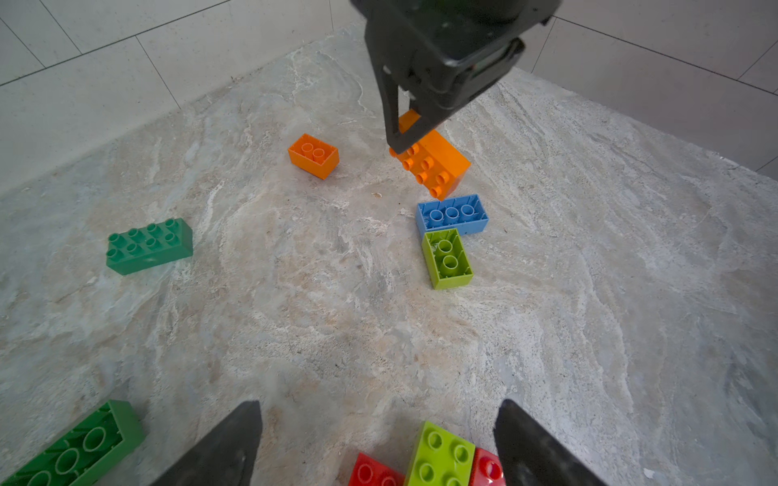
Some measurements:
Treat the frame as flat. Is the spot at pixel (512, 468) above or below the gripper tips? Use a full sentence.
In the frame, the spot at pixel (512, 468) is below the gripper tips.

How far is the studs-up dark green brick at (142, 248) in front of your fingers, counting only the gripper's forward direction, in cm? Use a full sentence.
The gripper's remaining advance to be level with the studs-up dark green brick at (142, 248) is 16.1 cm.

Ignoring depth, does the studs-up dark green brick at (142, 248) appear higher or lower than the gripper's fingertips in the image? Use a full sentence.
In the image, the studs-up dark green brick at (142, 248) appears higher than the gripper's fingertips.

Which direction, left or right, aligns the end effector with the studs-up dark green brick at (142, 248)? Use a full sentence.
Aligning the TCP with the studs-up dark green brick at (142, 248) requires a shift to the left.

